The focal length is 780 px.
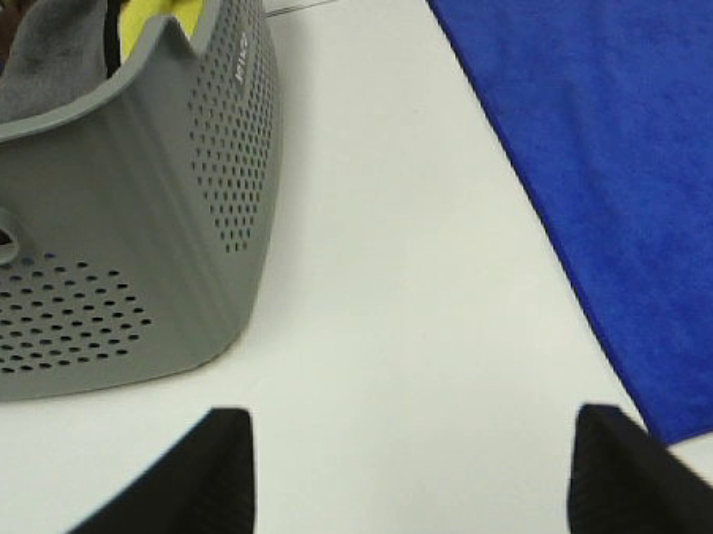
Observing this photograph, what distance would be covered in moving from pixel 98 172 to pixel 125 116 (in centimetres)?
2.7

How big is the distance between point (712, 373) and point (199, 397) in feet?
0.918

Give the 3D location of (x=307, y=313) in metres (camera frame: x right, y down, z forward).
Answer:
(-0.030, 0.028, 0.478)

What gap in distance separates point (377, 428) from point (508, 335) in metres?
0.091

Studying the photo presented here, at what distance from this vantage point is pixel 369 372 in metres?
0.442

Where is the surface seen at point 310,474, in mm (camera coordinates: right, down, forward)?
(-23, 108, 409)

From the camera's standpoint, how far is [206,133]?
16.18 inches

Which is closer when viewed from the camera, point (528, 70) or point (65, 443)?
point (65, 443)

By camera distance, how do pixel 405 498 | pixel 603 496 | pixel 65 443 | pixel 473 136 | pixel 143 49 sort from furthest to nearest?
pixel 473 136
pixel 65 443
pixel 405 498
pixel 143 49
pixel 603 496

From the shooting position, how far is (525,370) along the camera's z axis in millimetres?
423

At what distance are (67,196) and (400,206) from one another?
23.5cm

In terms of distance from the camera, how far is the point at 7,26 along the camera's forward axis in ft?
1.775

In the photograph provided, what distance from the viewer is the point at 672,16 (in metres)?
0.595

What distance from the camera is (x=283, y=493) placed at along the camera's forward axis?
0.405 m

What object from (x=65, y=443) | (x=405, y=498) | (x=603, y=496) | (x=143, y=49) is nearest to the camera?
(x=603, y=496)

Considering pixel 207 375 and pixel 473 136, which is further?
pixel 473 136

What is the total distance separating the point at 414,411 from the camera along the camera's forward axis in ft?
1.378

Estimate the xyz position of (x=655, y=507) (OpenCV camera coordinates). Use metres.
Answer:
(0.033, 0.027, 0.086)

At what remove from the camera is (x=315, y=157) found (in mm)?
570

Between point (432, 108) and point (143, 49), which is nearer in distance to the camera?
point (143, 49)

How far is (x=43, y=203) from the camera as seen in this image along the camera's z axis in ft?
1.124

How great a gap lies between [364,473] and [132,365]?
14.7 cm

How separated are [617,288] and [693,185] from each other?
97mm
